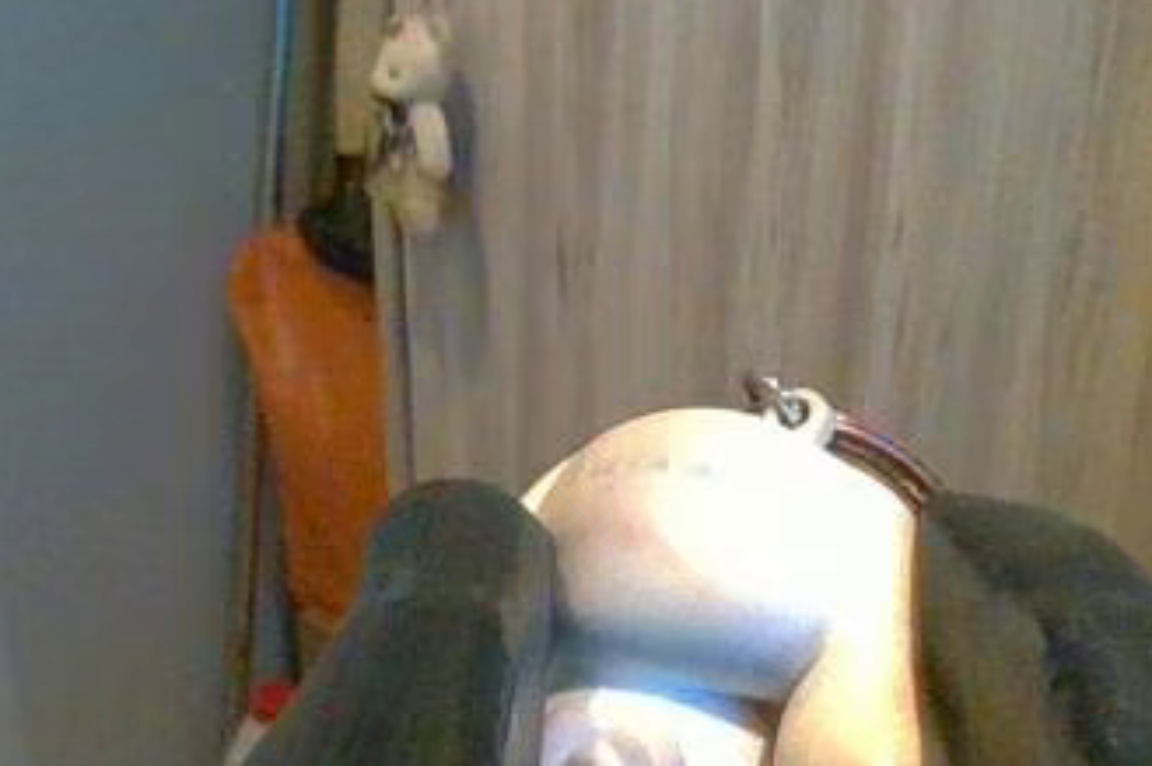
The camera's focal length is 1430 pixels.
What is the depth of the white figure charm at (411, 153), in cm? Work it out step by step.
Real size: about 11.8 cm
Endpoints: (411, 15), (411, 232)
Size in pixels = 232 - 15 = 217 px
Distance from the camera = focal length * real size / size in pixels = 1430 * 11.8 / 217 = 77.8 cm
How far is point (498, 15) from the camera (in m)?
0.769
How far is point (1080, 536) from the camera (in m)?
0.089
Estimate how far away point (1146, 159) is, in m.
0.593
